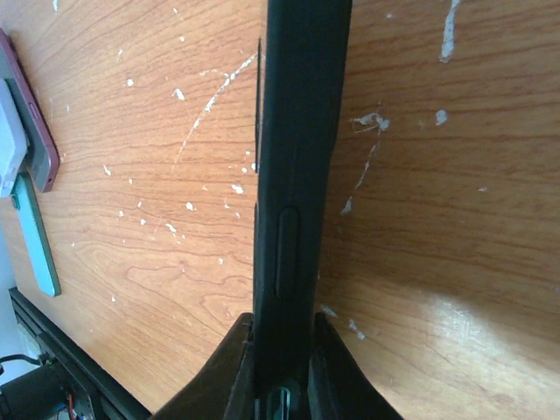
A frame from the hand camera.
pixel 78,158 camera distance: 26.8 centimetres
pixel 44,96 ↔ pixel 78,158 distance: 7.3 centimetres
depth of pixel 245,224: 15.3 centimetres
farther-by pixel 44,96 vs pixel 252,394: 21.3 centimetres
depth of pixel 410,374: 11.4 centimetres
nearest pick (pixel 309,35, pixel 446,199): pixel 309,35
